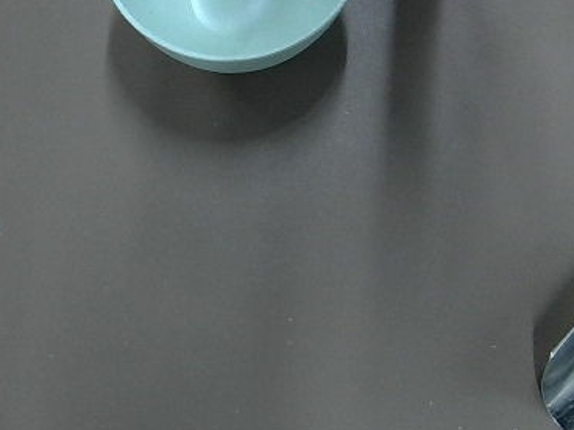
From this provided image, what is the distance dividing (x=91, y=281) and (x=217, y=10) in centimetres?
16.7

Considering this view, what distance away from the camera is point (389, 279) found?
383 mm

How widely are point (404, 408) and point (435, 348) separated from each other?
35mm

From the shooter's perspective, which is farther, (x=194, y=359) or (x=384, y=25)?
(x=384, y=25)

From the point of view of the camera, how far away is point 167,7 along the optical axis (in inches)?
15.72

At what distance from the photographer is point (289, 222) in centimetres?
39.0

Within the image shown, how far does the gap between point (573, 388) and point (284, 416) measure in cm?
14.3

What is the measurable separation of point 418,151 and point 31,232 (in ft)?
0.709

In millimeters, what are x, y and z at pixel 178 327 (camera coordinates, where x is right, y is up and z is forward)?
(-57, -60, 378)

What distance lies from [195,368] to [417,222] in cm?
14.1

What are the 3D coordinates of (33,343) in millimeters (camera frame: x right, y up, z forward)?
(-134, -68, 376)

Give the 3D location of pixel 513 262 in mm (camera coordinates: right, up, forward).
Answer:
(119, -25, 384)

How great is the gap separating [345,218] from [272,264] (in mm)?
46

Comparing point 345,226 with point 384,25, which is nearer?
point 345,226

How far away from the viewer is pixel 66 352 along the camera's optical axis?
375 millimetres

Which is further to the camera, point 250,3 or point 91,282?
point 250,3

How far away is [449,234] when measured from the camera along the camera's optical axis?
15.26 inches

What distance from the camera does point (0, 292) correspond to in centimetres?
38.2

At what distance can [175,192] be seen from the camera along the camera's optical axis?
1.292 ft

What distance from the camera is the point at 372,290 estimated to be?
0.382 metres

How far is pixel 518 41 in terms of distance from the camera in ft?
1.350
